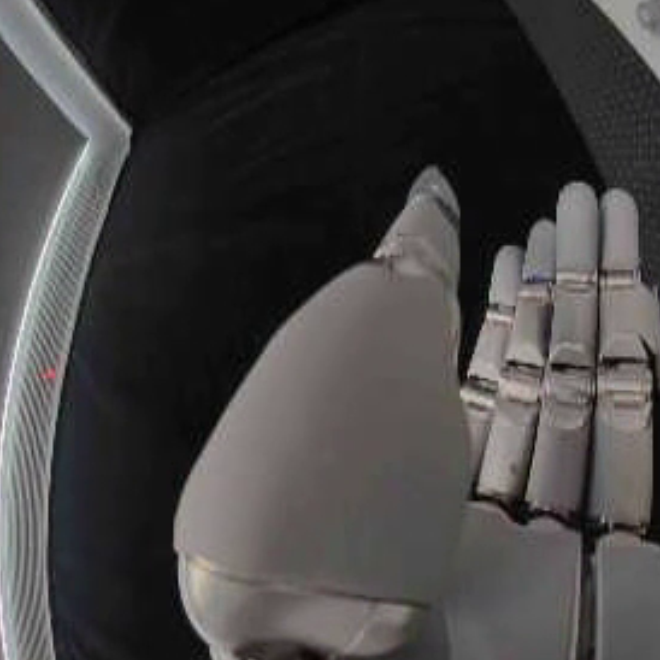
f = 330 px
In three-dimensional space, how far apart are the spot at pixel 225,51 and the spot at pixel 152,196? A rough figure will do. About 63 cm
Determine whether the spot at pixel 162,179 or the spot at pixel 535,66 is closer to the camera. The spot at pixel 535,66
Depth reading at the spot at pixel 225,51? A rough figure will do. About 133 cm
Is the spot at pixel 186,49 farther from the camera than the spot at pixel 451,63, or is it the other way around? The spot at pixel 186,49
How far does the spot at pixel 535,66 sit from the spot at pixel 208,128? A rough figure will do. About 120 cm
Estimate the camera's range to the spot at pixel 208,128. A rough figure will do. About 123 cm
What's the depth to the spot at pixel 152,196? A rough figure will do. About 126 cm
